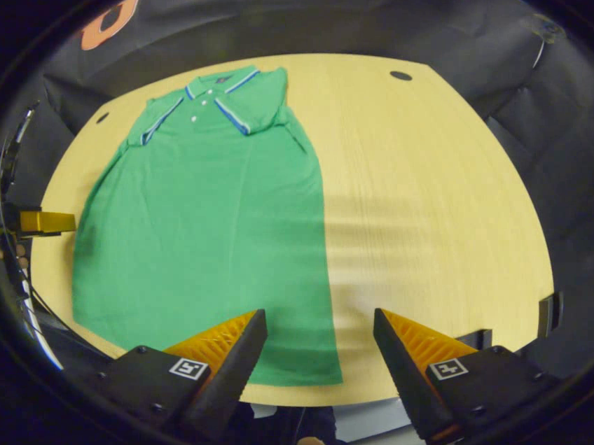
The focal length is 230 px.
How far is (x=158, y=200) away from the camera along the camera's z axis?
25.2cm

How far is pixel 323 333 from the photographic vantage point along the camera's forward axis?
0.184 m

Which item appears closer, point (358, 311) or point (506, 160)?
point (358, 311)

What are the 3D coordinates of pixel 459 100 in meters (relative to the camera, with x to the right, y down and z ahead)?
(0.357, -0.315, 0.330)

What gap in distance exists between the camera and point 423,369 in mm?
64

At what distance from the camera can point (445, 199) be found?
9.01 inches

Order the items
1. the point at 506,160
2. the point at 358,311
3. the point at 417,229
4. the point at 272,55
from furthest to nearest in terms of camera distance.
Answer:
the point at 272,55, the point at 506,160, the point at 417,229, the point at 358,311

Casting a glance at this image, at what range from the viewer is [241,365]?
92 mm

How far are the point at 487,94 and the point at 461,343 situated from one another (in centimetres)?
85.8

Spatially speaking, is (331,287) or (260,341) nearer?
(260,341)

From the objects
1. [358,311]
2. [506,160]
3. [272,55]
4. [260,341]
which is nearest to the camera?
[260,341]

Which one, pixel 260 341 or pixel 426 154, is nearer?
pixel 260 341

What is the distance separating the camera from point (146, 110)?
0.370 meters

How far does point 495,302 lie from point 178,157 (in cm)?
47.1

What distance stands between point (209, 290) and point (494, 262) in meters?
0.327

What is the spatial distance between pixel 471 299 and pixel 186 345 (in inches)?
10.37

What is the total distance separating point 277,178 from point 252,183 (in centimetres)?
2.9

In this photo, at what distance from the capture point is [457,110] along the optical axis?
312 millimetres

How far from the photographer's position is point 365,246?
214 mm

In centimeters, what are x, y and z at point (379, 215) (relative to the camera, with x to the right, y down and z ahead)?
(8.7, -0.8, 22.7)

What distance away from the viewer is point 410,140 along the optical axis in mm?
273

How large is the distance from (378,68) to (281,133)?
36.9 centimetres

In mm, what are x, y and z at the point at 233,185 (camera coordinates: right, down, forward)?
(-75, -48, 253)
